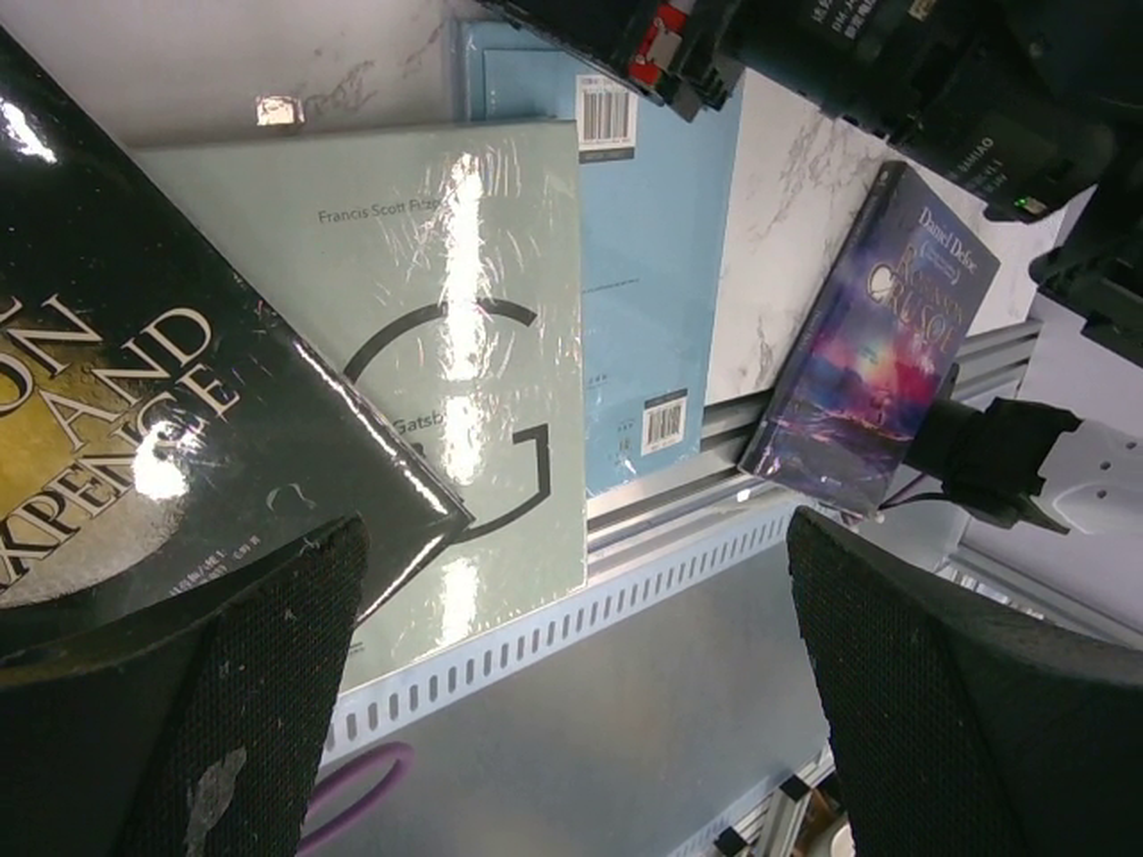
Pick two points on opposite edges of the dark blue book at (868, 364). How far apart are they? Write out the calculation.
Physical size ≈ 21.4 cm
Opposite edges: (806, 492), (946, 205)
Size in the image = sqrt((946 - 806)^2 + (492 - 205)^2) = 319 px
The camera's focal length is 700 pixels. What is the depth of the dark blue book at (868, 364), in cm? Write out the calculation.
Distance from the camera = focal length * physical size / size in the image = 700 * 21.4 / 319 = 47.0 cm
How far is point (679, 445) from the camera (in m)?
0.40
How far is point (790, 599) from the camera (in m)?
0.61
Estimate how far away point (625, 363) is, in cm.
34.5
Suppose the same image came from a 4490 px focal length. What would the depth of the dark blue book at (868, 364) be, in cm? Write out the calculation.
Distance from the camera = focal length * physical size / size in the image = 4490 * 21.4 / 319 = 301.2 cm
